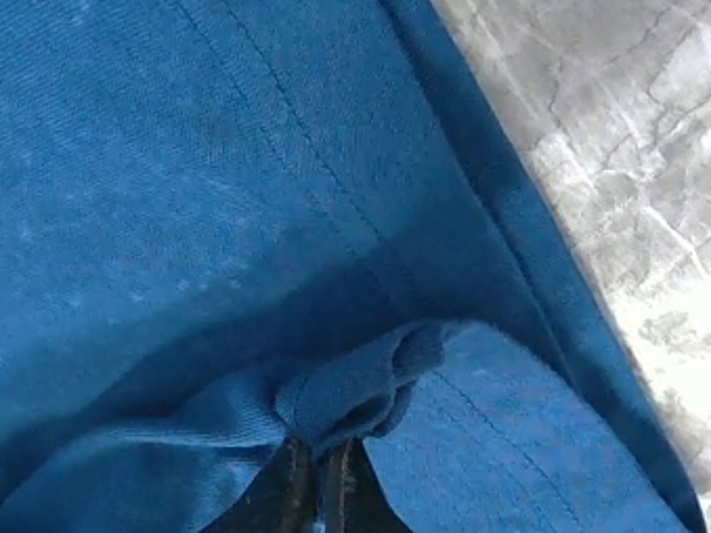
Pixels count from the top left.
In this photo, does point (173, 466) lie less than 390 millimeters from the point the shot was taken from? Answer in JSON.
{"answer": true}
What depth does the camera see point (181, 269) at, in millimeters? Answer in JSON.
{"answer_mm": 157}
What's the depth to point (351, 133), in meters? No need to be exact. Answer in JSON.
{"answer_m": 0.13}
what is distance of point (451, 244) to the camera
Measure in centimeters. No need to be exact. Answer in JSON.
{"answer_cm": 14}
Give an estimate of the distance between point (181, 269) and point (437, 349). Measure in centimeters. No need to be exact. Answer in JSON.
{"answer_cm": 5}
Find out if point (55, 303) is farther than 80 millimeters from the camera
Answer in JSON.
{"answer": true}
